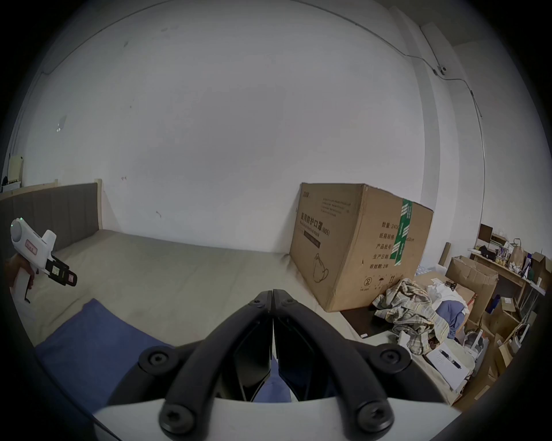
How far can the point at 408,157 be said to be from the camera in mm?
1181

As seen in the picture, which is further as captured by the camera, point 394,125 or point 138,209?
point 394,125

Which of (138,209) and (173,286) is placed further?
(138,209)

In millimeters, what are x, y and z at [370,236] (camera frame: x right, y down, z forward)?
(330, 55, 513)

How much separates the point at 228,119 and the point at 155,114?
545 millimetres

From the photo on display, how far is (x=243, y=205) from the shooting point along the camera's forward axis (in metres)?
1.018

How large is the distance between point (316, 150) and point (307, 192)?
330 mm

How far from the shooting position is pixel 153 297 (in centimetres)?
43.4

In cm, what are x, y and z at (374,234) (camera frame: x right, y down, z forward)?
(35.0, 5.0, 51.4)

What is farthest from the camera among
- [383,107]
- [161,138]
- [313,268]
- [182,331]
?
[383,107]

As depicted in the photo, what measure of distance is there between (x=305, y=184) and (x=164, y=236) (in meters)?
1.010

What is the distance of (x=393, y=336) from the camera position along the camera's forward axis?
0.400 meters

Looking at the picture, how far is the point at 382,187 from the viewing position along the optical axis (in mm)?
1188

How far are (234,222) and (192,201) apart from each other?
306 mm

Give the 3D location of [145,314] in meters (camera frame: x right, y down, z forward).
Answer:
(-0.411, 0.294, 0.349)

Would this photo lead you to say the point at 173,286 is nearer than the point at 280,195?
Yes

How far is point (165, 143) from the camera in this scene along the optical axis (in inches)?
32.48

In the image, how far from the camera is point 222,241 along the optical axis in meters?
1.041

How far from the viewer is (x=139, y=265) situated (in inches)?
22.78

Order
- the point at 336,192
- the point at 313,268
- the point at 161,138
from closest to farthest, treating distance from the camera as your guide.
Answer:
1. the point at 336,192
2. the point at 313,268
3. the point at 161,138

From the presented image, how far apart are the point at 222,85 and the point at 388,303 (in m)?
1.533

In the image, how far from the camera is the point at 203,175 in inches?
36.56

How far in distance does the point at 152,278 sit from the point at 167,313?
0.226 metres
